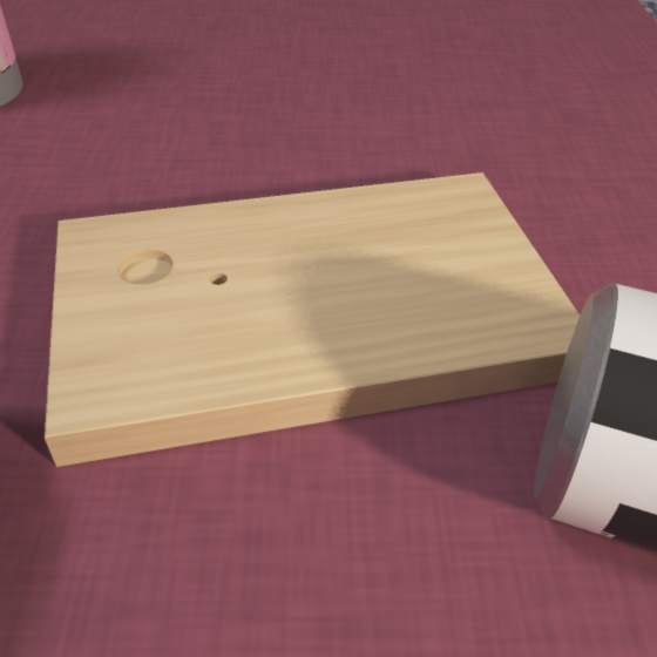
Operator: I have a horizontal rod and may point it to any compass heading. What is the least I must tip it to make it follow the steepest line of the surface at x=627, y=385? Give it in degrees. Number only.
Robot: 35
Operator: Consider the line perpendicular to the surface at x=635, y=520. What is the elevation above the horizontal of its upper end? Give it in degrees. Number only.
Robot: 1
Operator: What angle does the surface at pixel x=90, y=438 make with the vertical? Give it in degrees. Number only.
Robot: 0
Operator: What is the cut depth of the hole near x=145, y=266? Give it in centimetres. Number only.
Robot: 0.5
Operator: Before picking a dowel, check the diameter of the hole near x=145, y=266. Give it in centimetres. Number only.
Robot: 2.0
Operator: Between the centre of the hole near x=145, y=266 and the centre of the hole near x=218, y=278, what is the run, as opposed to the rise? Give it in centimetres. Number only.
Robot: 2.8
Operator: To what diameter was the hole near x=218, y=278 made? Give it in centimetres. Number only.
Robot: 0.6
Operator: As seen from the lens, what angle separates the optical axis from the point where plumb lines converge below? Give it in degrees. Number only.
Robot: 45
